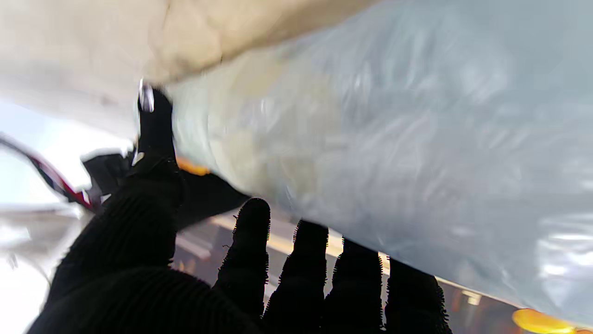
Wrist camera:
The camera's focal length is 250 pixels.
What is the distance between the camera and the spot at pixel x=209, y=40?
17.3 cm
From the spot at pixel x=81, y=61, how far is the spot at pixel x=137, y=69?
7.5 cm
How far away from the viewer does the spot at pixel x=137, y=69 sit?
25.2 cm
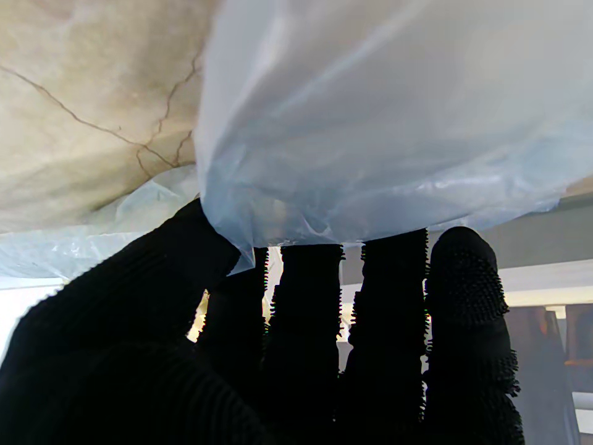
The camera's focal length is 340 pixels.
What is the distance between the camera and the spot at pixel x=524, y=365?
42.9 cm
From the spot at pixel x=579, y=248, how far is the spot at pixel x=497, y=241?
9.2 cm
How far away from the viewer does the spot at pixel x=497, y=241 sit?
48.4 cm
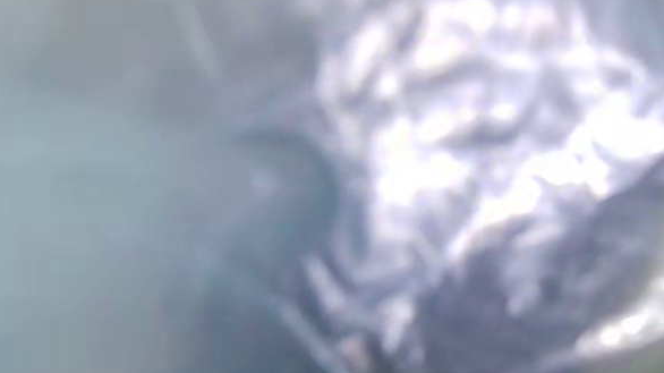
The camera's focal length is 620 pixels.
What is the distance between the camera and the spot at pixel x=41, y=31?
9.3 cm
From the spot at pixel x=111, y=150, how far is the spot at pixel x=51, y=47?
1.4 cm
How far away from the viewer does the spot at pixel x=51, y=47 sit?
9.3 cm
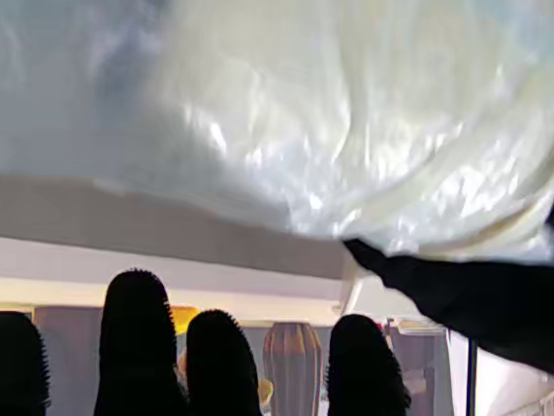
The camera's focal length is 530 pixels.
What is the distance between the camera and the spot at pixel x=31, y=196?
44.0 cm
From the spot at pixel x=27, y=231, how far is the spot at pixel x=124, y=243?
10.0 cm
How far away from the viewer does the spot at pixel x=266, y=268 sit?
69.7 cm
